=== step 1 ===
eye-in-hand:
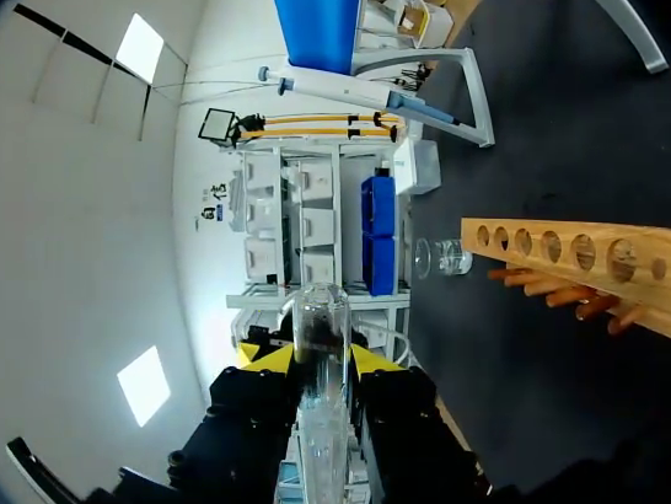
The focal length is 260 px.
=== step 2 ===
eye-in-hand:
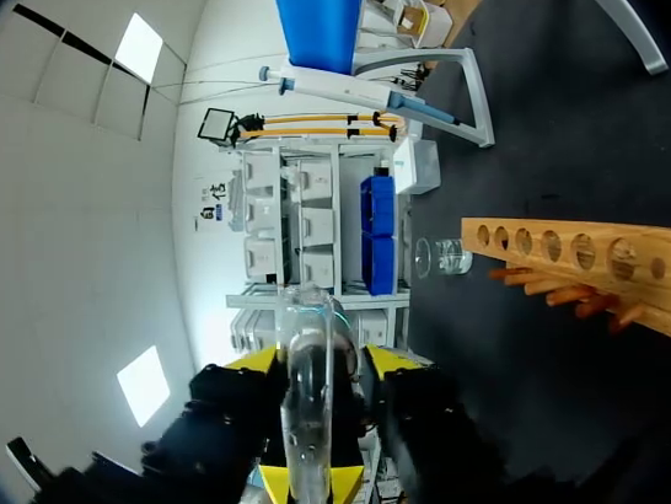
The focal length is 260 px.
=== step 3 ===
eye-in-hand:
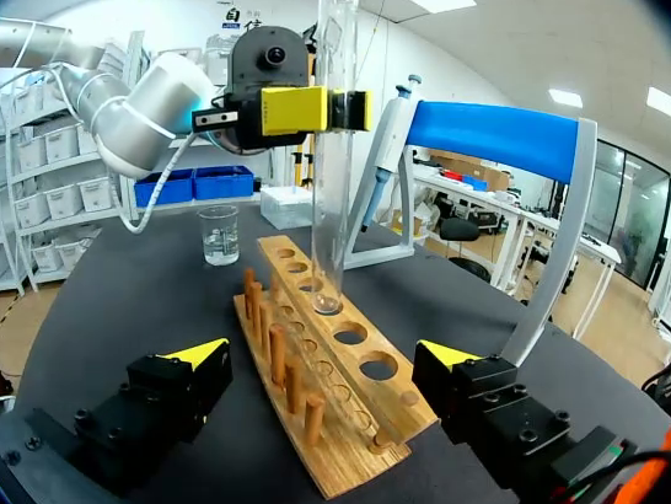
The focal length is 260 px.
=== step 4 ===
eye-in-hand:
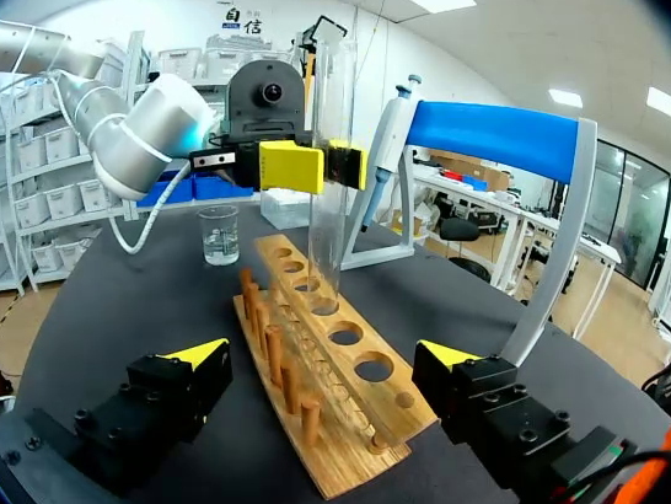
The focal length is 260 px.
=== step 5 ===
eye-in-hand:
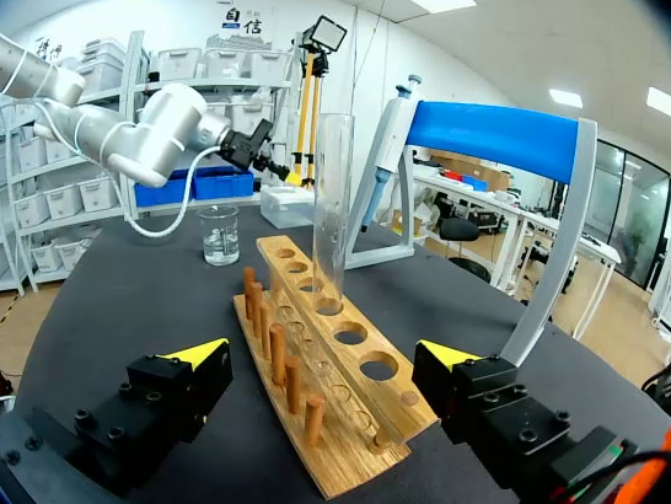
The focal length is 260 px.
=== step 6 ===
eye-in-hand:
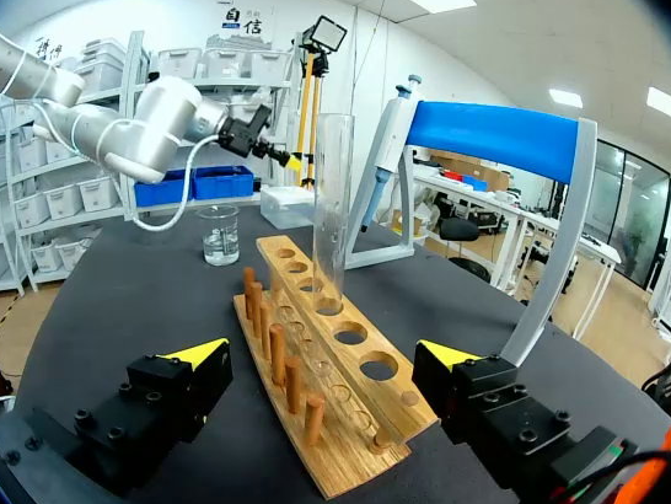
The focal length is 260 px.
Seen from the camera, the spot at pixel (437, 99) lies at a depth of 2.9 metres.
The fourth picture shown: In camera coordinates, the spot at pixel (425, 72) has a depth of 2.7 metres.
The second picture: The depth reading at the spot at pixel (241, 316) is 2.1 metres.
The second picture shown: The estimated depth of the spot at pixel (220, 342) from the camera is 2.5 metres.
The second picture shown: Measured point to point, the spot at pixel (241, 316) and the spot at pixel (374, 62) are 2.2 metres apart.
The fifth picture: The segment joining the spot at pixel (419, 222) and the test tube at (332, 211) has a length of 2.2 metres.
